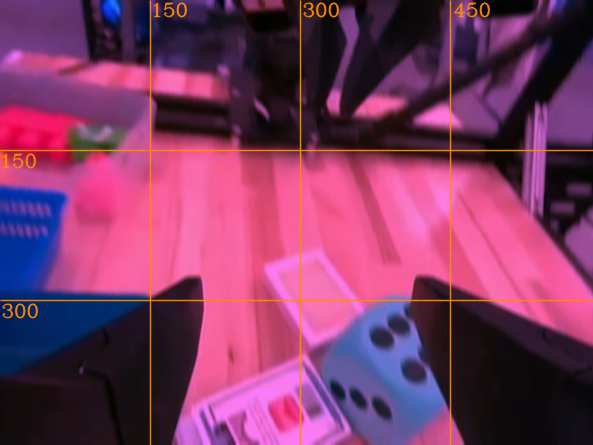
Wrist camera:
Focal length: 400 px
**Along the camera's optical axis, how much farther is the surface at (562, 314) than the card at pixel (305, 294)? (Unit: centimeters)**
7.4 cm

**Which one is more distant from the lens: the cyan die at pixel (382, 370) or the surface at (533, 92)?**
the surface at (533, 92)

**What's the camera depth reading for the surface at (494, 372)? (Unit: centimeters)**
7.5 cm

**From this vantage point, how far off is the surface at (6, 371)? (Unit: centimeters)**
27.9 cm

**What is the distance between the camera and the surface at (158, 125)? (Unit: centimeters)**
53.1 cm

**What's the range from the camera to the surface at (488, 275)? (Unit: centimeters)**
46.3 cm

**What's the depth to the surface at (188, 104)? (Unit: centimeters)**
56.6 cm

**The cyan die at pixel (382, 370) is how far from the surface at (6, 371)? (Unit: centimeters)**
26.8 cm

